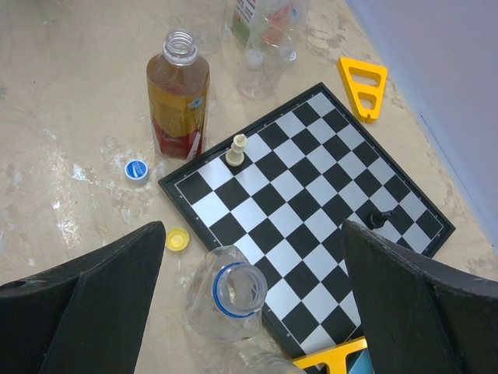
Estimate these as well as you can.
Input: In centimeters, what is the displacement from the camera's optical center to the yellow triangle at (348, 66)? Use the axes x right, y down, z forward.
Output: (16.8, -22.5, 54.8)
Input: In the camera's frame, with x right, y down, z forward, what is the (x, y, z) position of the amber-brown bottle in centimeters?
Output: (-7.4, -11.3, 28.9)
